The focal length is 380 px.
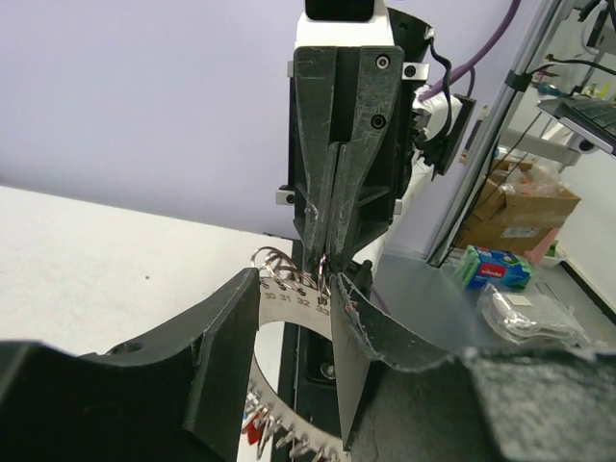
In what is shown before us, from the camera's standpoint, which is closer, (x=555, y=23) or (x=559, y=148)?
(x=555, y=23)

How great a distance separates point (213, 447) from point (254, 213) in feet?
2.522

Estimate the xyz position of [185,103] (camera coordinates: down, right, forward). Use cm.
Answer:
(-25.0, -22.9, 71.6)

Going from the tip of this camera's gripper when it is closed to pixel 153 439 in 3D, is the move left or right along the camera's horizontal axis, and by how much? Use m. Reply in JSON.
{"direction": "left", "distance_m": 0.019}

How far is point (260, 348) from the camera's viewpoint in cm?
56.2

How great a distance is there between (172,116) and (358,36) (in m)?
0.603

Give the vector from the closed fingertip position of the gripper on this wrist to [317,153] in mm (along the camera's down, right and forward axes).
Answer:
(-58, 11, 41)

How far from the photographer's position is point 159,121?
2.418 feet

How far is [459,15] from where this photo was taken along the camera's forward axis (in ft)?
2.040

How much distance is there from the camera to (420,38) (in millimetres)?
265

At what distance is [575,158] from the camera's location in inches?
28.74

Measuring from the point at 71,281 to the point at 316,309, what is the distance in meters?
0.565

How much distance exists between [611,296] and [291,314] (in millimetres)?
2880

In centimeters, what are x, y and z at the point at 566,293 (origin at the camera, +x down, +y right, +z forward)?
(37.3, 168.2, 241.6)

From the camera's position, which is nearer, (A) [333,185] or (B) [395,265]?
(A) [333,185]

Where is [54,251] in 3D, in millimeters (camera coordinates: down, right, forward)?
(28, -428, 637)

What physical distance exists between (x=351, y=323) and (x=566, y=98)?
0.655m

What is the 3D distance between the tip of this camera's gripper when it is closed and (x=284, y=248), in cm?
64.1

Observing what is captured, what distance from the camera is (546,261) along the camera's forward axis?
2656 mm

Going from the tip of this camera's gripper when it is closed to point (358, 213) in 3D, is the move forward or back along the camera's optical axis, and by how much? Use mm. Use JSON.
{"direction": "forward", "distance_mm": 44}

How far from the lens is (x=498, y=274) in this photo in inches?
30.00

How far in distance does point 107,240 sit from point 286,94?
425 mm

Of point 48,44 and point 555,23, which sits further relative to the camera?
point 48,44

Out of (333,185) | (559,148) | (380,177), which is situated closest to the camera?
(333,185)

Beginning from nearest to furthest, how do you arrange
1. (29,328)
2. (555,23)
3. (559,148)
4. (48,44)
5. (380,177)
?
(380,177) < (29,328) < (555,23) < (48,44) < (559,148)

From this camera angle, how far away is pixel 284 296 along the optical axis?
168 mm

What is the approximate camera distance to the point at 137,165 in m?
0.786
